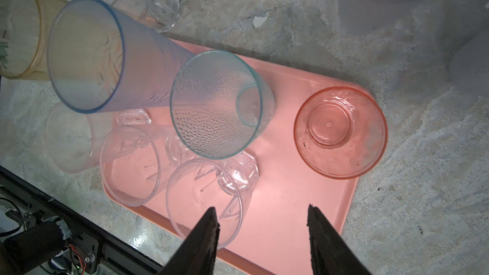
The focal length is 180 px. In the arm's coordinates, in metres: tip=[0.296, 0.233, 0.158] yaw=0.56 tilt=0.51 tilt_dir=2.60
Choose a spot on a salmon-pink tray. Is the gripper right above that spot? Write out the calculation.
Salmon-pink tray: at (269, 248)
Where the gripper would land: (288, 154)
Gap right in the image ≈ -0.025 m
Gap up in the image ≈ -0.126 m
Image right, in the arm's axes = (cos(yaw), sin(yaw)) = (cos(0.56), sin(0.56)) = (0.847, 0.531)
Image up, in the arm's axes = (-sin(yaw), cos(yaw)) = (-0.531, 0.847)
Move = gap right × image right + gap up × image up = -0.025 × (0.847, 0.531) + (-0.126) × (-0.531, 0.847) = (0.046, -0.120) m
New position = tip + move = (0.296, 0.233) + (0.046, -0.120) = (0.342, 0.113) m
Distance to move = √(0.046² + (-0.120)²) = 0.129 m
Lined up (within 0.02 m)? 0.129 ≥ 0.02, so no
